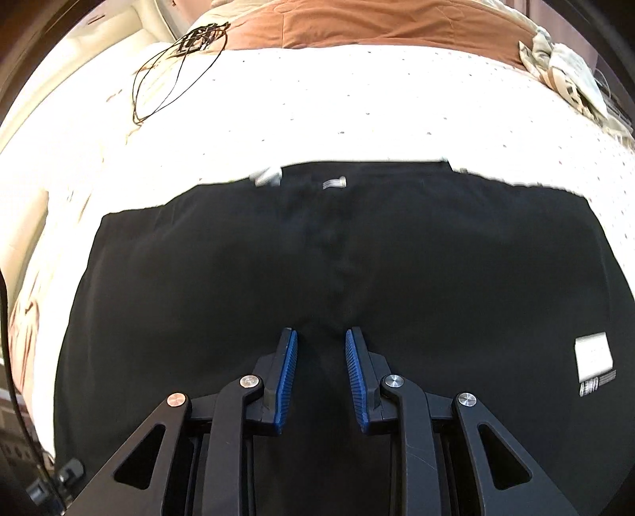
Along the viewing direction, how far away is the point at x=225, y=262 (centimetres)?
around 12.9 centimetres

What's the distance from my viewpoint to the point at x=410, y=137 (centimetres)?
around 19.6 centimetres

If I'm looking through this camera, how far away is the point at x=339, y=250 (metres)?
around 0.128 metres

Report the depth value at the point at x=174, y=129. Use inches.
around 12.9 inches

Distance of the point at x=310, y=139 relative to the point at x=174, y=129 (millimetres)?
around 306 millimetres

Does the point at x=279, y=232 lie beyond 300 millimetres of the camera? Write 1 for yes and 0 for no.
0

